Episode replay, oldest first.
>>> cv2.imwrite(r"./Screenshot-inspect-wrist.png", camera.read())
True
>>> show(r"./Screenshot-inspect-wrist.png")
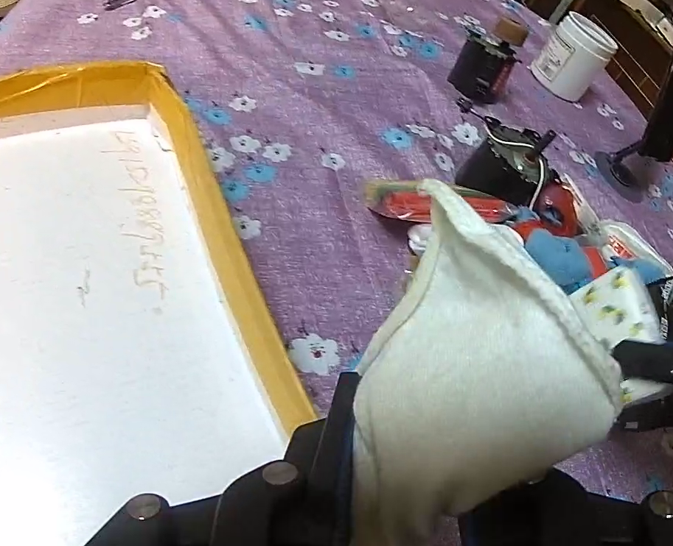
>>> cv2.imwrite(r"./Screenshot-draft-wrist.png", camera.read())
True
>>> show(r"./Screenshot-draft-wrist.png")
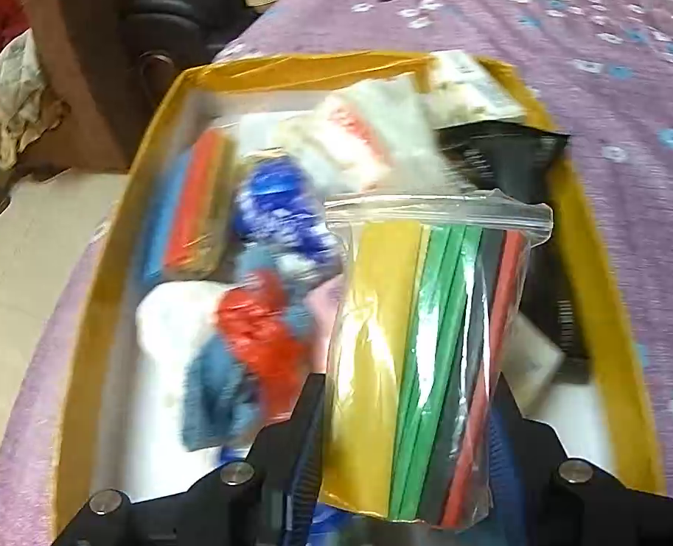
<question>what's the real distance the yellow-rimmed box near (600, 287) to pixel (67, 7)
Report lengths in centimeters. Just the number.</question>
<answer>131.9</answer>
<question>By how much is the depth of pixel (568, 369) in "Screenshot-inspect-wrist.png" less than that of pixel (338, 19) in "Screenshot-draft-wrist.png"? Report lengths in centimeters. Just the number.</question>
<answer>32.0</answer>
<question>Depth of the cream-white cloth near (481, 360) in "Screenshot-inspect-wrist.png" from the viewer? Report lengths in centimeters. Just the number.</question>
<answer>7.6</answer>
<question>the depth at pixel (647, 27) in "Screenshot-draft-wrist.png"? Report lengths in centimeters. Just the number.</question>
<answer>36.8</answer>
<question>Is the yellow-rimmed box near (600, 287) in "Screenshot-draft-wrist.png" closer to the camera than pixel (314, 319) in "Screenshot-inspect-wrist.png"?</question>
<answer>yes</answer>
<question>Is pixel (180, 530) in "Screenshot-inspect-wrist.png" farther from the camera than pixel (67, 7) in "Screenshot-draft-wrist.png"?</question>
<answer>no</answer>
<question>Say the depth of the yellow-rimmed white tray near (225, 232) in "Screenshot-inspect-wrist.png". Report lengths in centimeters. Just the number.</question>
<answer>21.6</answer>
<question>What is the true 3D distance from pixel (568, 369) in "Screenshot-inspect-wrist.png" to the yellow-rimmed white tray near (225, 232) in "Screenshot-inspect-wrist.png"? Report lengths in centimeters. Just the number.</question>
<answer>17.9</answer>
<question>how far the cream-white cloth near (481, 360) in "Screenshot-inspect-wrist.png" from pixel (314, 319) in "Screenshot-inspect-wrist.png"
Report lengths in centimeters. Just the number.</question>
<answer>17.6</answer>
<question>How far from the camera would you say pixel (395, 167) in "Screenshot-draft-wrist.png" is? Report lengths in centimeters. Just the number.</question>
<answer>20.4</answer>
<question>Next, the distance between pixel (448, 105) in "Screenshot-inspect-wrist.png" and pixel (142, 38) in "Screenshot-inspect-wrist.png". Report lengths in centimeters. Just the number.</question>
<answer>29.3</answer>
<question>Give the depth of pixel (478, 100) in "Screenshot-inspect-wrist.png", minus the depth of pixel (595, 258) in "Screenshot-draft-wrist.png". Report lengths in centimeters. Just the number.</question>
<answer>24.6</answer>
